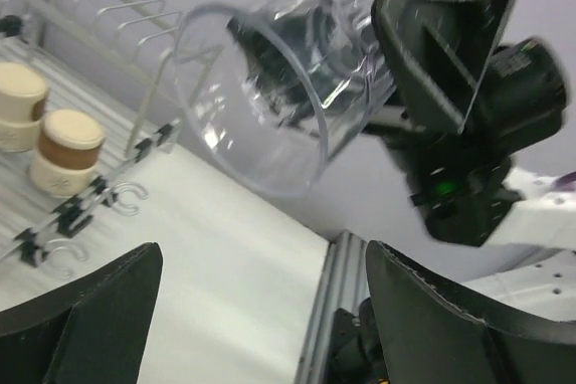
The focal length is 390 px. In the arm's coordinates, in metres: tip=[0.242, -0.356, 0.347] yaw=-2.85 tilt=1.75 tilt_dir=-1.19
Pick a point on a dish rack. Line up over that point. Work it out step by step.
Dish rack: pixel (47, 221)
Spot straight below the gripper: below the image
Offset right in the image: about -0.134 m
Offset up in the image: about 0.203 m
Image right, in the arm's axes = (cos(yaw), sin(yaw)) = (cos(-2.85), sin(-2.85)) = (-0.958, -0.287)
Image up, in the arm's axes = (-sin(yaw), cos(yaw)) = (0.287, -0.958)
Move = offset right * image right + offset up * image up = -0.134 * (-0.958, -0.287) + 0.203 * (0.287, -0.958) = (0.187, -0.156) m
New position = tip + move = (0.242, -0.356) + (0.187, -0.156) = (0.429, -0.512) m
Distance to move = sqrt(0.187^2 + (-0.156)^2) = 0.244 m
Lined up before the move (within 0.02 m)? 0.244 >= 0.02, so no
